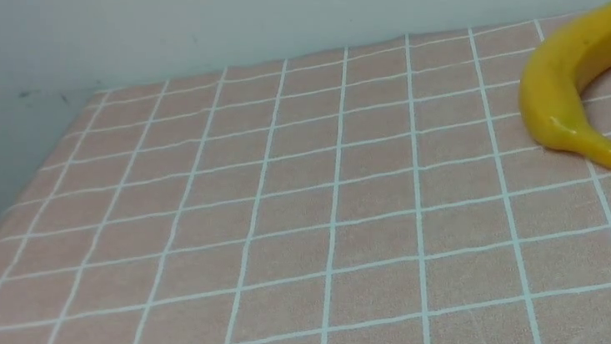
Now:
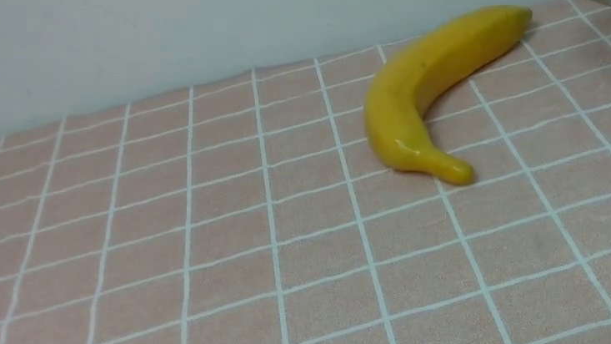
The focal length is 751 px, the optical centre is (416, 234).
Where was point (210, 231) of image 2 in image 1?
[357, 190]
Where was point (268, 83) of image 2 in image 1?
[422, 50]
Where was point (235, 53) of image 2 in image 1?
[392, 17]
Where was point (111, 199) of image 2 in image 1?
[265, 150]
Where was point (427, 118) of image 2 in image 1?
[584, 98]
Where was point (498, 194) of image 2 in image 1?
out of view
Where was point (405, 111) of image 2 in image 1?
[564, 88]
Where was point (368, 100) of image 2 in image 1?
[526, 74]
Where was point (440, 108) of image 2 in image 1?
[597, 88]
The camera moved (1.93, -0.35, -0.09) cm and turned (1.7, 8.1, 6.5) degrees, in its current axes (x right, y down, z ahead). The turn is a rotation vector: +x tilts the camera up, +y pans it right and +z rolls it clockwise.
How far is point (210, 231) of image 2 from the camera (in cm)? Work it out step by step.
Match in image 1: (357, 190)
Lens distortion: small
Without the rotation = (357, 190) rotated by (-1.7, -8.1, -6.5) degrees = (245, 225)
Parallax in x = 245 - 210 = 35 px
Pixels from centre = 245 - 416 = -171 px
Depth = (focal length * move right - pixels from centre * move ahead) / parallax = (751 * 1.93 - (-171) * (-0.09)) / 35 = (1449.43 - 15.39) / 35 = 1434.04 / 35 = 41.0 cm
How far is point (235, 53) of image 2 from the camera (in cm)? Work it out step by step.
Match in image 1: (392, 17)
Lens distortion: small
Without the rotation = (392, 17) rotated by (-1.7, -8.1, -6.5) degrees = (262, 48)
Parallax in x = 262 - 235 = 27 px
Pixels from centre = 262 - 416 = -154 px
Depth = (focal length * move right - pixels from centre * move ahead) / parallax = (751 * 1.93 - (-154) * (-0.09)) / 27 = (1449.43 - 13.86) / 27 = 1435.57 / 27 = 53.2 cm
